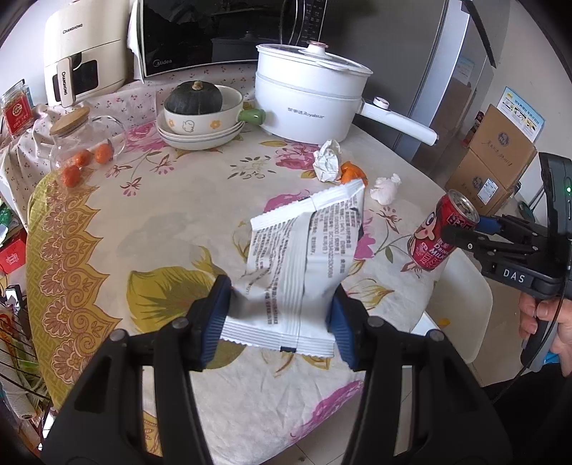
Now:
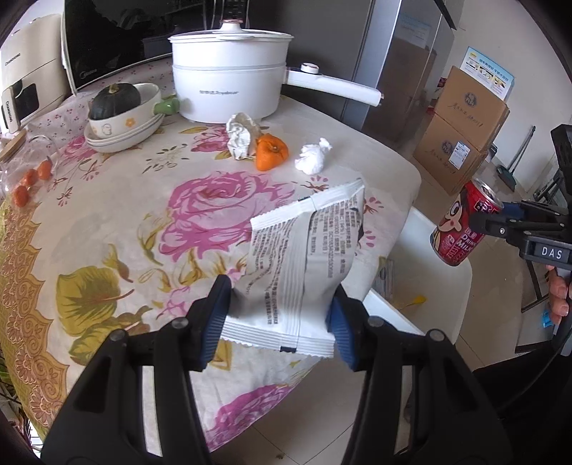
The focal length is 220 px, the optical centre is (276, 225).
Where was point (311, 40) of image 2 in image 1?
[373, 70]
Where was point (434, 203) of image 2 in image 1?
hidden
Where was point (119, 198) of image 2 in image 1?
[206, 200]
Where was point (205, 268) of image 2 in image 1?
hidden
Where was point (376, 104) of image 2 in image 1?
[431, 143]
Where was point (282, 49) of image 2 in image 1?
[362, 83]
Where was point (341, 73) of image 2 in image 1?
[400, 107]
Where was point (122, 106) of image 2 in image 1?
[207, 105]
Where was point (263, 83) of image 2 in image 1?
[344, 112]
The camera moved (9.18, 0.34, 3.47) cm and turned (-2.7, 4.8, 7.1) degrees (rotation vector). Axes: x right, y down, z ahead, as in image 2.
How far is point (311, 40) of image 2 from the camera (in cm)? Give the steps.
Match in image 1: (373, 70)
Lens distortion: too large to triangulate
Depth by eye ≈ 46.3 cm
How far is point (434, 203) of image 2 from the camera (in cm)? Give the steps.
Match in image 1: hidden, so can't triangulate
Depth by eye ≈ 80.6 cm
